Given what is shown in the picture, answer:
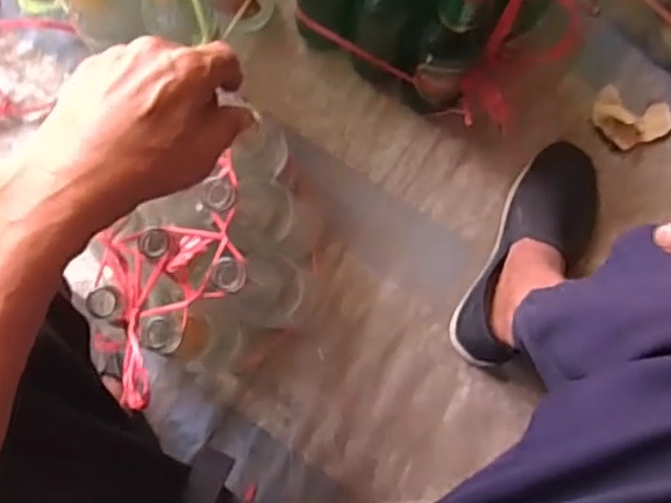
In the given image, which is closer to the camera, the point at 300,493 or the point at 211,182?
the point at 211,182

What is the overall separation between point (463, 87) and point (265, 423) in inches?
16.08

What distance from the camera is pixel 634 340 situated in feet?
1.471

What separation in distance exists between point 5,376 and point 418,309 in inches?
21.17

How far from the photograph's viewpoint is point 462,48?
0.689m

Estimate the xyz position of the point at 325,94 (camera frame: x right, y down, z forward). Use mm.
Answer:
(-12, -180, 838)

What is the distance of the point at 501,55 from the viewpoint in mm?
762

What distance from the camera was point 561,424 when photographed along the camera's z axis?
0.453 meters

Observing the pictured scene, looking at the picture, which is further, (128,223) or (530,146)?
(530,146)

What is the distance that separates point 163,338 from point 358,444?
31.5 centimetres

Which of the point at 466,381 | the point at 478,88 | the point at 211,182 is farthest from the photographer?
the point at 466,381

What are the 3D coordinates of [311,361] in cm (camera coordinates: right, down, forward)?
(-2.6, 11.7, 80.2)

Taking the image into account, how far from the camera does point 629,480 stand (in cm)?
39.4

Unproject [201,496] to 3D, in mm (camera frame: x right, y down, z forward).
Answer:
(-88, 160, 493)

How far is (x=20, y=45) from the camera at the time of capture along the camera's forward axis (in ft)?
2.767

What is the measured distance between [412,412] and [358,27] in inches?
16.05

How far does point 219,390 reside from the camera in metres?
0.800

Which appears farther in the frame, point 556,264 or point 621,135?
point 621,135

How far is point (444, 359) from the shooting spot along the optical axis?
2.661ft

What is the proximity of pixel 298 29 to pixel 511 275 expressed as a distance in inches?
14.42

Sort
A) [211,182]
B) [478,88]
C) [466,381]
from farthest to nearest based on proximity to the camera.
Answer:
[466,381] > [478,88] > [211,182]

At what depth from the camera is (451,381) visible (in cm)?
81.0

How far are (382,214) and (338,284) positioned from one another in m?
0.092
